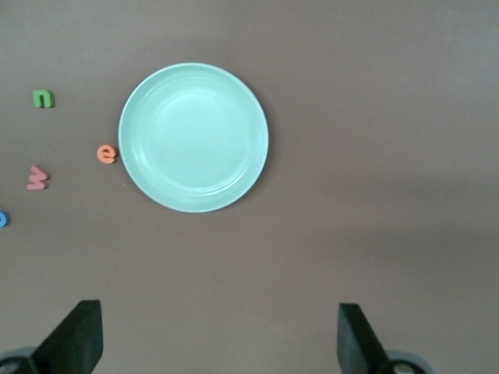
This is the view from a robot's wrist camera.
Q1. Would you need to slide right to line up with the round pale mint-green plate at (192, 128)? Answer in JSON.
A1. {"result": false}

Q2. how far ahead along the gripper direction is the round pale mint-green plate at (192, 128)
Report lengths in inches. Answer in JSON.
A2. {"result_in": 15.6}

